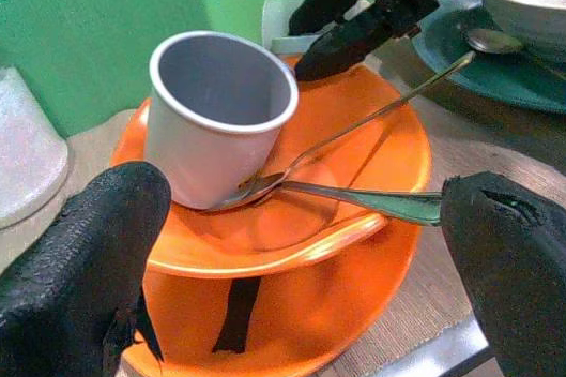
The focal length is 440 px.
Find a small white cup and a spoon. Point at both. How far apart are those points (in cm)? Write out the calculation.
Small white cup: pixel (224, 95), depth ≈ 28.1 cm
Spoon: pixel (259, 186), depth ≈ 27.0 cm
Difference in the image plane ≈ 6.2 cm
Depth difference = 28.1 − 27.0 = 1.1 cm
Straight-line distance = √(difference in the image plane² + depth difference²) = √(6.2² + 1.1²) = 6.3 cm
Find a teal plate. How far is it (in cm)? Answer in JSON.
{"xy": [509, 78], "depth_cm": 32.7}
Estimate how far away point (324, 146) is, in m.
0.287
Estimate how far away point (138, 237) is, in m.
0.084
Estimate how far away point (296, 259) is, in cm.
18.6
